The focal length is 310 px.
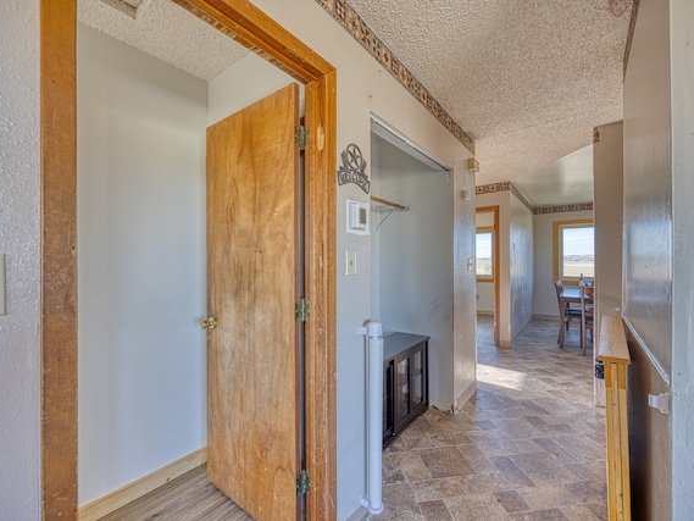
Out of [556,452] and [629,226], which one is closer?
[629,226]

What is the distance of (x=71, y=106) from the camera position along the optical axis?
708 mm

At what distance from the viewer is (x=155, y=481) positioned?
5.84ft

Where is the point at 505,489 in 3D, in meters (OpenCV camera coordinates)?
(0.87, 1.25, 1.67)

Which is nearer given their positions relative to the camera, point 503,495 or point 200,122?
point 503,495

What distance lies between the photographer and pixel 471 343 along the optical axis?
2.91 m

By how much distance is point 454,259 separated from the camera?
2.54 metres

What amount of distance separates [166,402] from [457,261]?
2.26m

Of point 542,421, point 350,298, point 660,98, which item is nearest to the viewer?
point 660,98

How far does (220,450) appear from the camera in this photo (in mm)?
1712

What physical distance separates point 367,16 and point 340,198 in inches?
35.0

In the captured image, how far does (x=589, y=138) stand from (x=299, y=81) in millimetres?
2979

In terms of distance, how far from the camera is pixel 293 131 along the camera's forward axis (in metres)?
1.33

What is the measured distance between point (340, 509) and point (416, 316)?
5.36 feet

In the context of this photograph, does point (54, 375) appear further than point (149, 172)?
No

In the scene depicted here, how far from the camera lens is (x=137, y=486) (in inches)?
67.2

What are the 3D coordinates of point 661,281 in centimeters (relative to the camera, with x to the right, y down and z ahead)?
(86, 6, 81)

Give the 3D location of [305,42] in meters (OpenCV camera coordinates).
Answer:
(-0.15, -0.83, 1.21)

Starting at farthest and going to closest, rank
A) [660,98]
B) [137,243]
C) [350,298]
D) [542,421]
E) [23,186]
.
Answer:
[542,421] > [137,243] > [350,298] > [660,98] > [23,186]

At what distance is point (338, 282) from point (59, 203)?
2.99ft

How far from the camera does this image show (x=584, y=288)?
13.4ft

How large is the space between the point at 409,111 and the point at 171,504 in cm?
252

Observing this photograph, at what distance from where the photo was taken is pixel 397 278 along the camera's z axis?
2870mm
